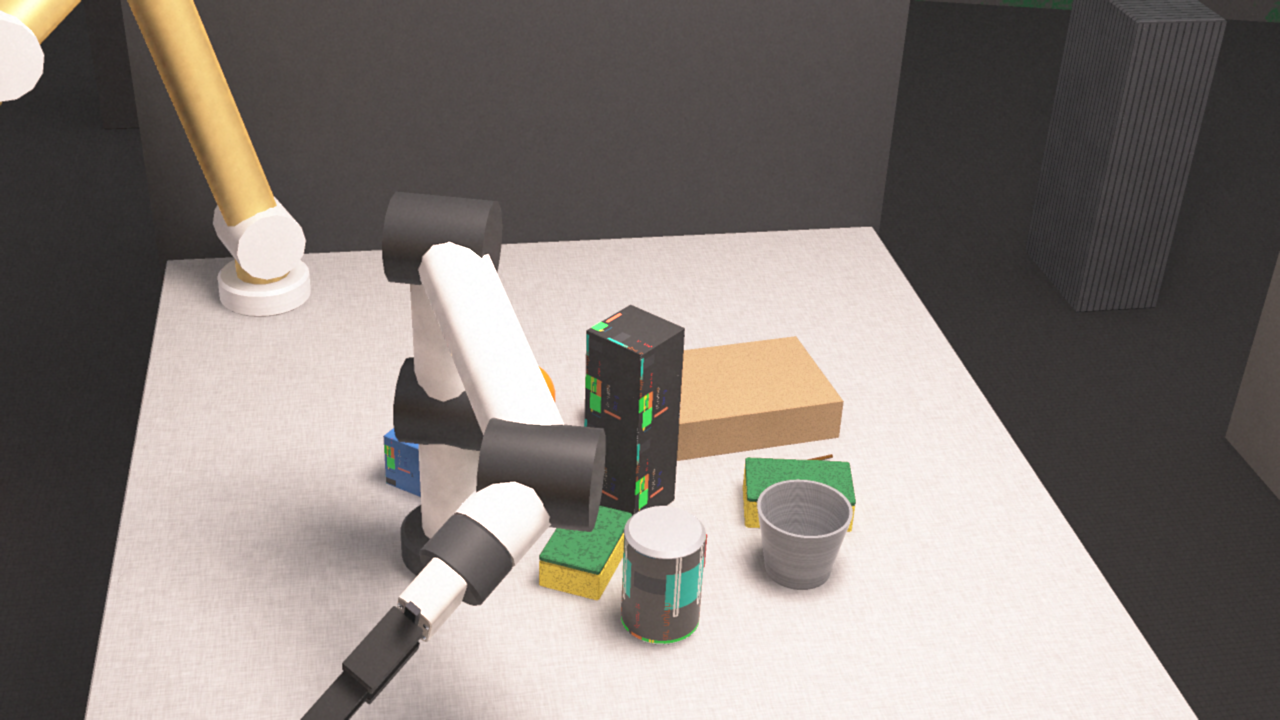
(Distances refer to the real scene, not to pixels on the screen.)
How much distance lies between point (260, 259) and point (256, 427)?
258 millimetres

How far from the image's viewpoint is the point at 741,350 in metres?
1.75

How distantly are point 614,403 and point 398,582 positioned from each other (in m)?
0.27

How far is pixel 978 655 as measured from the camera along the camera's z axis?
140.8cm

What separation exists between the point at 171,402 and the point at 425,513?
421 mm

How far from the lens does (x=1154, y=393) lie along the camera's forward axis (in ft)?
9.63

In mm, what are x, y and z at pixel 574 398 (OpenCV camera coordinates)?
(-75, 44, 1748)

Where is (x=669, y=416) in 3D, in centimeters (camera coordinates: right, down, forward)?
(2.9, 5.6, 151.8)

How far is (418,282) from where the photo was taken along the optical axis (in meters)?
1.31

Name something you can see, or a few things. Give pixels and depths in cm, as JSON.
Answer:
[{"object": "cup", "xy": [804, 518], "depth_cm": 151.5}, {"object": "can", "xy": [662, 574], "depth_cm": 135.4}]

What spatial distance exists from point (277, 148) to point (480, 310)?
0.81 meters

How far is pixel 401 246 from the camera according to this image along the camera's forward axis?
128.3 cm

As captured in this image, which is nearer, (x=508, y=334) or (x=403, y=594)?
(x=403, y=594)

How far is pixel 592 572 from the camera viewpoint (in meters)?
1.43

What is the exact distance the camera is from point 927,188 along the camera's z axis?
3.68 m

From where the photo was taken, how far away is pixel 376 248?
203.3cm

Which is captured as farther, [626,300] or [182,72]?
[626,300]
